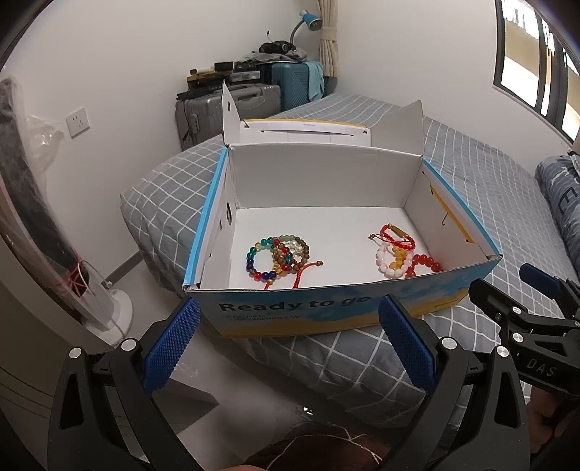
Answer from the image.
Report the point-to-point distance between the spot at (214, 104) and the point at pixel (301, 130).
405 mm.

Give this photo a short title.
Beads in an Open Box

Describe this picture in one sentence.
Black gripper arms with blue pads reach towards an open box holding colourful beaded strings, which sits on a bed with a grey checked cover.

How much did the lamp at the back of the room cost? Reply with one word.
Unknown

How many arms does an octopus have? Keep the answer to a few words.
Eight arms

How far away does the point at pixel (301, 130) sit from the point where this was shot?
512 mm.

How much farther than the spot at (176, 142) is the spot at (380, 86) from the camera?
161 mm.

